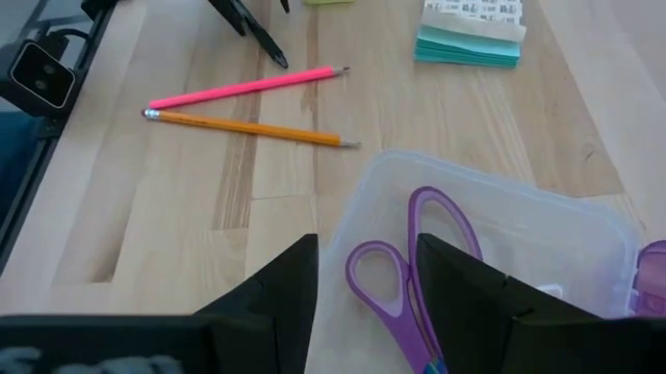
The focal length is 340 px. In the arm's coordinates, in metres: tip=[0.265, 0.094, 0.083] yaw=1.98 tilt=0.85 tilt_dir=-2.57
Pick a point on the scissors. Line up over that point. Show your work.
Scissors: pixel (396, 312)
Where the gripper would land: (384, 294)
Error right in the image ≈ 0.006 m
Error up in the image ≈ -0.010 m
Image right, in the arm's axes = (cos(yaw), sin(yaw)) = (cos(1.98), sin(1.98)) = (-0.398, 0.917)
Image up, in the arm's axes = (-sin(yaw), cos(yaw)) = (-0.917, -0.398)
Move = error right * image right + error up * image up = 0.006 * (-0.398, 0.917) + (-0.010) * (-0.917, -0.398) = (0.007, 0.009) m
New position = tip + move = (0.265, 0.094) + (0.007, 0.009) = (0.272, 0.103) m
Distance to move = sqrt(0.007^2 + 0.009^2) = 0.011 m
Lined up before the move (within 0.02 m)? 0.011 < 0.02, so yes
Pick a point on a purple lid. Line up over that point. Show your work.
Purple lid: pixel (650, 275)
Where the gripper would land: (384, 294)
Error right in the image ≈ 0.140 m
Error up in the image ≈ 0.006 m
Image right, in the arm's axes = (cos(yaw), sin(yaw)) = (cos(1.98), sin(1.98)) = (-0.398, 0.917)
Image up, in the arm's axes = (-sin(yaw), cos(yaw)) = (-0.917, -0.398)
Move = error right * image right + error up * image up = 0.140 * (-0.398, 0.917) + 0.006 * (-0.917, -0.398) = (-0.061, 0.126) m
New position = tip + move = (0.265, 0.094) + (-0.061, 0.126) = (0.204, 0.220) m
Distance to move = sqrt((-0.061)^2 + 0.126^2) = 0.140 m
Lined up before the move (within 0.02 m)? 0.140 >= 0.02, so no
